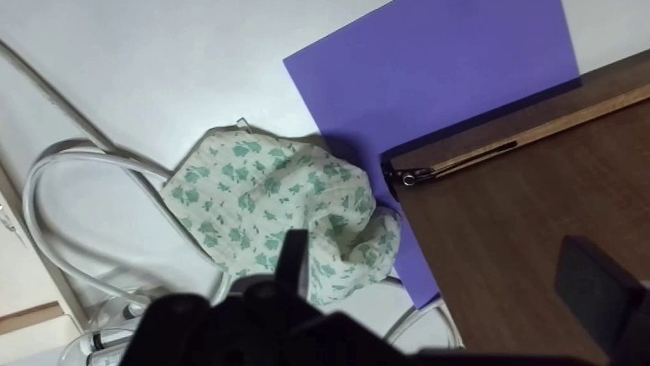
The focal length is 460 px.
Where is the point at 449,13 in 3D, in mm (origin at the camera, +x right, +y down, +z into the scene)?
(115, -156, 428)

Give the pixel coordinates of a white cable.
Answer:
(29, 214)

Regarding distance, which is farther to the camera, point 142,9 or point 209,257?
point 209,257

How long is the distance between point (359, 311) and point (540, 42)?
0.353m

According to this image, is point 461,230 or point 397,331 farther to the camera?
point 397,331

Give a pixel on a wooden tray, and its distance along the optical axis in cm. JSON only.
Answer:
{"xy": [4, 277], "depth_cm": 49.1}

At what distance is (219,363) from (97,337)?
44.0 cm

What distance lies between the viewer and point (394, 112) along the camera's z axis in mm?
462

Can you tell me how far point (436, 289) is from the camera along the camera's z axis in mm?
546

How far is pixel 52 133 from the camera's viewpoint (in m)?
0.445

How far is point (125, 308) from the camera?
20.08 inches

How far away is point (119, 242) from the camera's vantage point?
0.494 metres

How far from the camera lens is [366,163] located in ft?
1.577

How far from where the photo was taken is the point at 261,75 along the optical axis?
438mm

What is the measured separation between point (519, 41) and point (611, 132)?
0.399 ft

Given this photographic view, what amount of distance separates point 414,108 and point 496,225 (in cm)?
14.2

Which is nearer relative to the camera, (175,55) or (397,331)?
(175,55)

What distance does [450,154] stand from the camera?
1.444 ft

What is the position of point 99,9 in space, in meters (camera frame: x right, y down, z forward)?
(-0.191, -0.147, 0.408)
